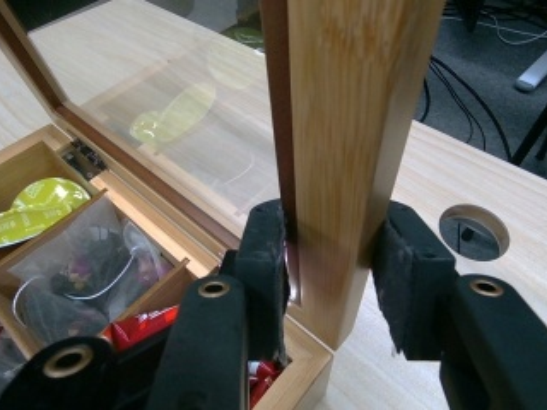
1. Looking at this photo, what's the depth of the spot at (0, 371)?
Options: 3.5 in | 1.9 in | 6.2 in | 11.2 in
6.2 in
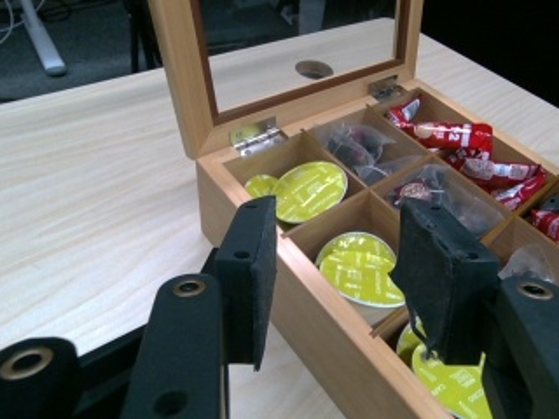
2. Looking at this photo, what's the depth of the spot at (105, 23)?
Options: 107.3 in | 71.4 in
71.4 in
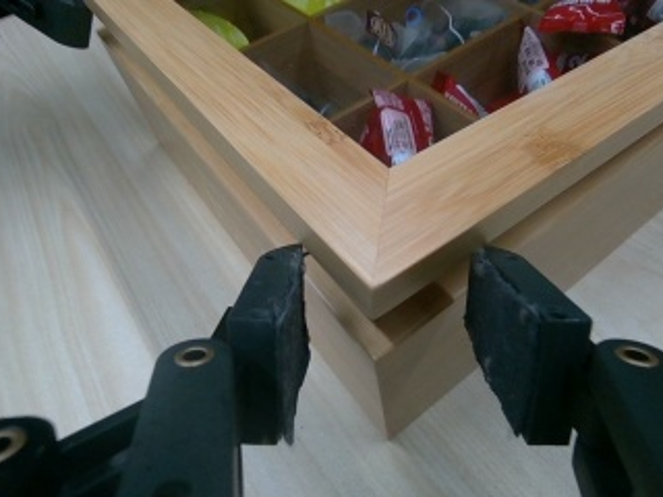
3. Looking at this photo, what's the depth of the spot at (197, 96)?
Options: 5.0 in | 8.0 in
5.0 in
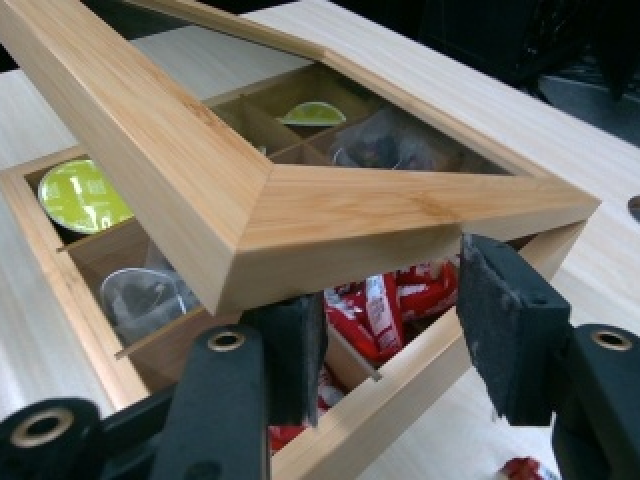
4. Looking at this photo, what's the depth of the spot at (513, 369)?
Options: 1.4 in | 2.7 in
2.7 in
